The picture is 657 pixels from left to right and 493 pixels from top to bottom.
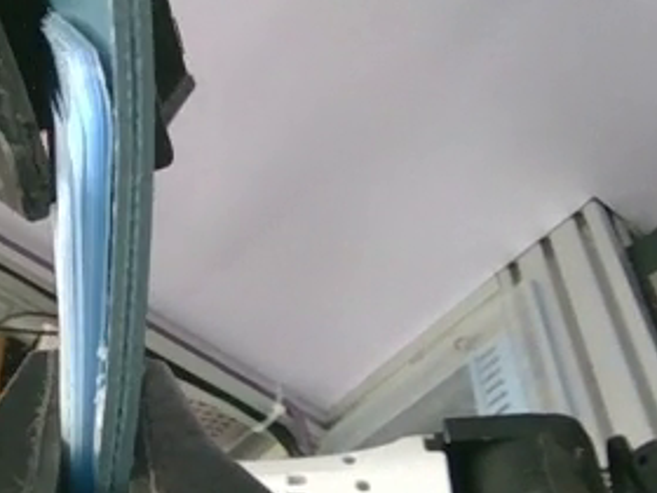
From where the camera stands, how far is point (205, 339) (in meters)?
0.824

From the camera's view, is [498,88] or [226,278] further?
[226,278]

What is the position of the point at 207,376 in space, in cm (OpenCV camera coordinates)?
(-9.7, 10.4, 80.8)

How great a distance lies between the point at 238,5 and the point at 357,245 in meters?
0.212

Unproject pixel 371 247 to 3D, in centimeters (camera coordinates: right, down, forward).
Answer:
(2.9, 0.1, 77.4)

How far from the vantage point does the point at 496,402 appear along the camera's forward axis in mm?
712

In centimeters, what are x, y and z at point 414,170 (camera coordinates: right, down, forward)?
(5.6, -5.3, 73.2)

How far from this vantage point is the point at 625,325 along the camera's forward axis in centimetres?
66.0

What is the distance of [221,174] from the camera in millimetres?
726

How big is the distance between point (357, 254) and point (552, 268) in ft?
0.442

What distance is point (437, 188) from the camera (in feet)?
2.437

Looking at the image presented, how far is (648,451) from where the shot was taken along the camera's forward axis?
0.582 metres

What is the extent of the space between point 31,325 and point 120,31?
707mm

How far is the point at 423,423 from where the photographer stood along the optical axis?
762 millimetres

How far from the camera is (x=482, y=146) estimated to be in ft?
2.369

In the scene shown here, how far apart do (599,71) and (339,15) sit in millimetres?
169

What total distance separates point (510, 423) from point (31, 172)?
1.103 feet

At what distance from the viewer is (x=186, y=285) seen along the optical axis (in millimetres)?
791

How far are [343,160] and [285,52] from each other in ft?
0.306
